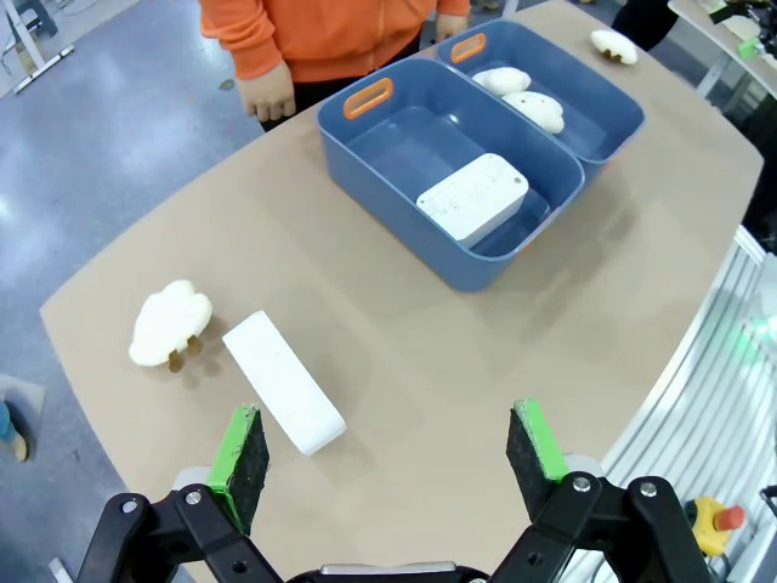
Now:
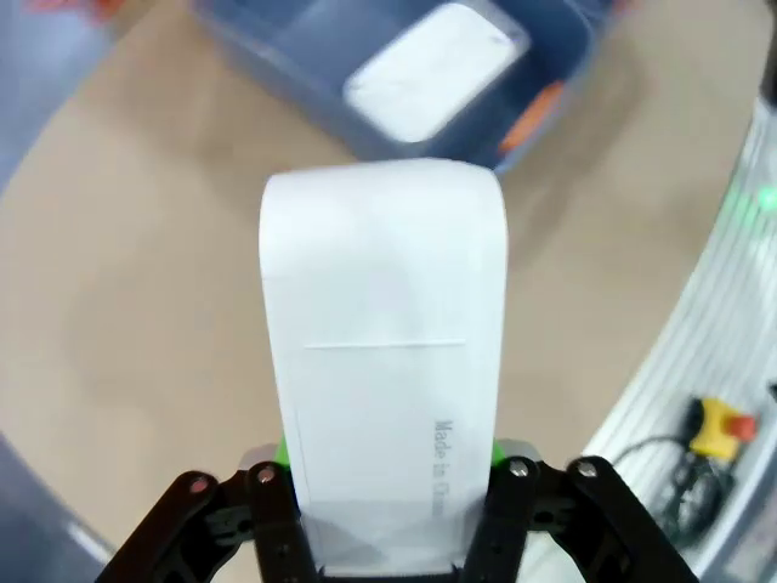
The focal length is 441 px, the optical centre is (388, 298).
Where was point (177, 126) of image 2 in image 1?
[292, 210]
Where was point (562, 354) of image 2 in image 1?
[557, 415]
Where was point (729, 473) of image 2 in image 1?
[724, 578]
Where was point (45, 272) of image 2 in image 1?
[162, 285]
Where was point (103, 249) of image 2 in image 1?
[217, 280]
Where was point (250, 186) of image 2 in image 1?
[338, 260]
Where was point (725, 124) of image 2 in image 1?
[705, 254]
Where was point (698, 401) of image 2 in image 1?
[691, 501]
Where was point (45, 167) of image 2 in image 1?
[180, 212]
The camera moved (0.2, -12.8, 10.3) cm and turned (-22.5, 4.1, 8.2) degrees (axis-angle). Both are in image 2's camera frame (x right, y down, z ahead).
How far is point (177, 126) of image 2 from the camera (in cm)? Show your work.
In image 1: (292, 210)
Lens distortion: too large to triangulate
Depth ~ 33.2 cm
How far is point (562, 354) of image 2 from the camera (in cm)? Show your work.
In image 1: (557, 415)
Lens distortion: too large to triangulate
Depth ~ 36.2 cm
